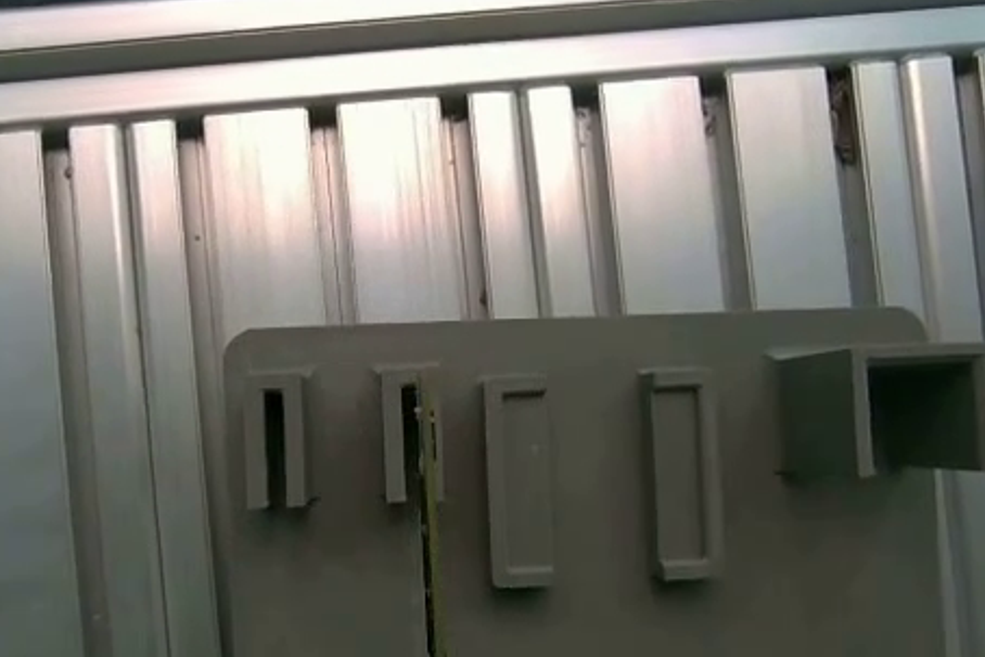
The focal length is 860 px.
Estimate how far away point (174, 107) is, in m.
0.256
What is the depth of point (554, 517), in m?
0.247
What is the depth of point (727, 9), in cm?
26.2
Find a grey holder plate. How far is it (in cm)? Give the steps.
Location: (654, 584)
Edges: (228, 602), (937, 578)
Size in the image = sqrt((937 - 228)^2 + (602 - 578)^2) = 709 px
Real size ≈ 20.7 cm
Distance from the camera = focal length * real size / size in the image = 860 * 20.7 / 709 = 25.1 cm
